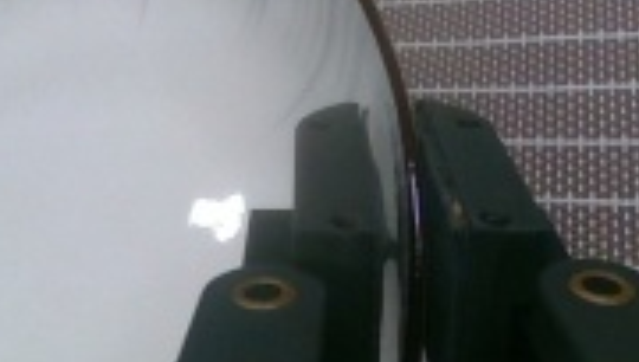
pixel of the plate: column 62, row 147
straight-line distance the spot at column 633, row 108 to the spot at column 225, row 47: 9 cm.
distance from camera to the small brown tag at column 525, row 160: No small brown tag visible.
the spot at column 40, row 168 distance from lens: 19 cm.
